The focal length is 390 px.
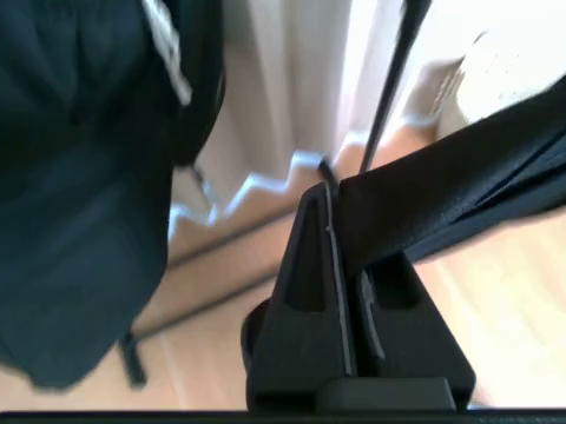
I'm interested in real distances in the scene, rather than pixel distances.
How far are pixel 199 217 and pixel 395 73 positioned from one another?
0.835 meters

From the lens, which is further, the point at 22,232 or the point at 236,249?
the point at 236,249

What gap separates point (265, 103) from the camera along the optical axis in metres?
0.830

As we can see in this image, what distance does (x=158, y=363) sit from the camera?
1.132 metres

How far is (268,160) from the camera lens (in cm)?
111.7

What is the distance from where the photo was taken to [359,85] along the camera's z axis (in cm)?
105.7

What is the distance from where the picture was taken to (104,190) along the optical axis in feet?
1.261

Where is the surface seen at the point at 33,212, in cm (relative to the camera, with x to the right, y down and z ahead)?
(-19.6, 0.0, 31.6)

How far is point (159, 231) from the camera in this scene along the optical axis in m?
0.512

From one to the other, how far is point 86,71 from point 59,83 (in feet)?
0.126

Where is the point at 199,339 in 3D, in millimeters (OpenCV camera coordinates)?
(-241, 372, 1144)

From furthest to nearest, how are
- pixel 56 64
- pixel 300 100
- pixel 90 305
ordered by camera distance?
pixel 300 100 → pixel 90 305 → pixel 56 64

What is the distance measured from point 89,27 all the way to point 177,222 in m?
1.038

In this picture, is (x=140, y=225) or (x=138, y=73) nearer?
(x=138, y=73)

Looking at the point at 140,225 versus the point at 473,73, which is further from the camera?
the point at 473,73

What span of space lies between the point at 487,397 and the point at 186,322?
0.876 m

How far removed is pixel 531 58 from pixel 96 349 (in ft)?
4.378

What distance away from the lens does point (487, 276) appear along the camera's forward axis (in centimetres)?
113.5

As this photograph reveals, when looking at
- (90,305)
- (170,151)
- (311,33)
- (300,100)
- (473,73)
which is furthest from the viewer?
(473,73)

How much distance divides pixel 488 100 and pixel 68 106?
4.600 feet

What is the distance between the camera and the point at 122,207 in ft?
1.348

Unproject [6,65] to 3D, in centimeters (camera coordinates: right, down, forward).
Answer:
(-16.2, -8.6, 23.7)

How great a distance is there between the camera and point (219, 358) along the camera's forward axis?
1120 millimetres
